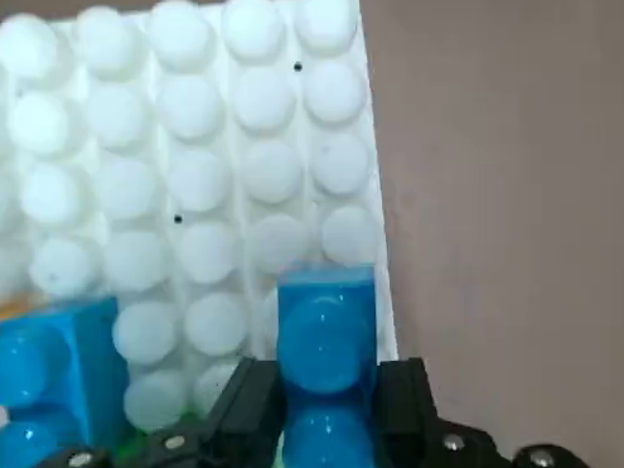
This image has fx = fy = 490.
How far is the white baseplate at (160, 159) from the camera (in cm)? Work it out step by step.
Physical size ≈ 17.8 cm
Edges: (145, 13), (186, 412)
Size in the image = √((186 - 145)² + (412 - 13)²) = 401 px
Depth = focal length · physical size / size in the image = 490 · 17.8 / 401 = 21.8 cm
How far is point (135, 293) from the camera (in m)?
0.217
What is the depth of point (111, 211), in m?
0.209
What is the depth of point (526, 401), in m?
0.257
